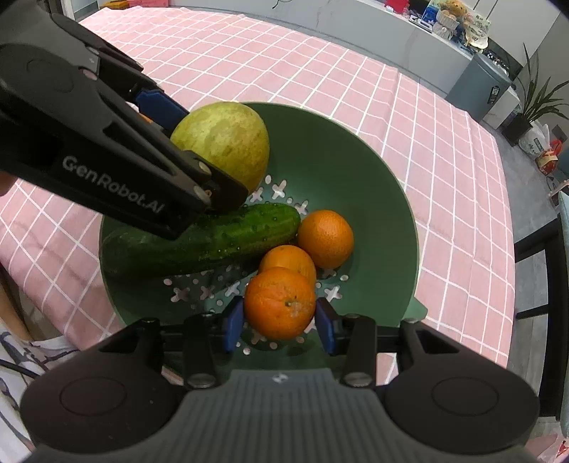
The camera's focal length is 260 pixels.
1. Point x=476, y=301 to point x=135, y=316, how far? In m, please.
0.318m
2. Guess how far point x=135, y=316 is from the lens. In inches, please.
5.0in
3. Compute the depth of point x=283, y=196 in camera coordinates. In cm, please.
24.1cm
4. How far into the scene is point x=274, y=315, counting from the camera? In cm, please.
13.1cm
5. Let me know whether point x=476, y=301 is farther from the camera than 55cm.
No
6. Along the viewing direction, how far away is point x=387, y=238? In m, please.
0.174m
